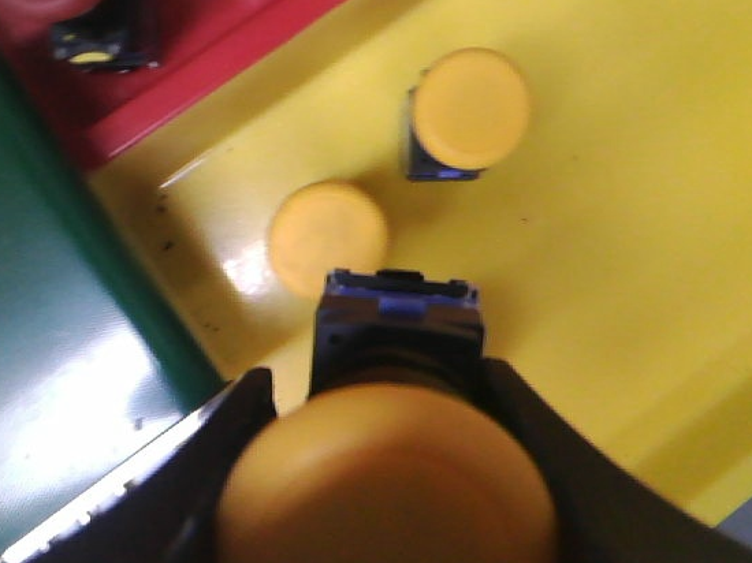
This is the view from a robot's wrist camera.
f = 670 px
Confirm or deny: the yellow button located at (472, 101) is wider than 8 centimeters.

no

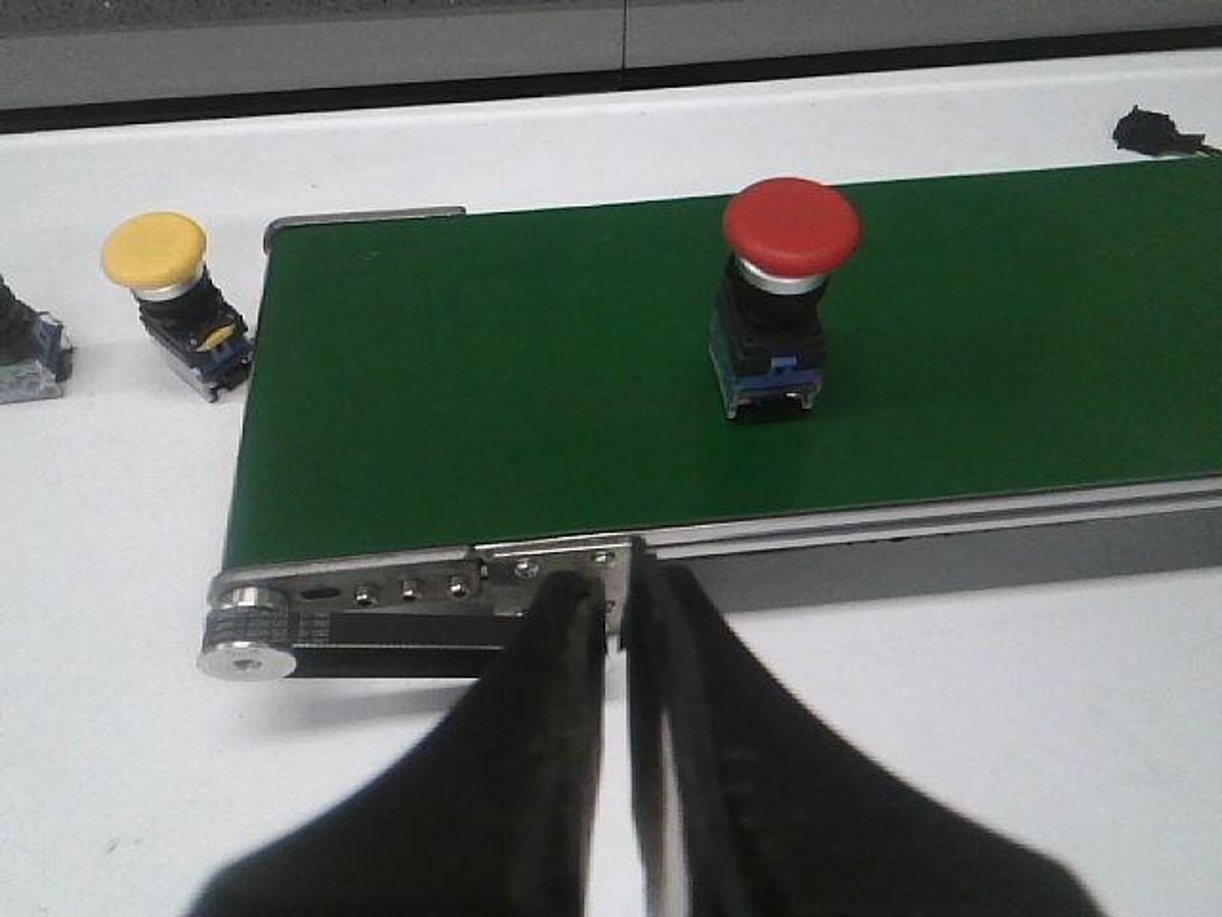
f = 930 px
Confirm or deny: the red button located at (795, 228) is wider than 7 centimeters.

no

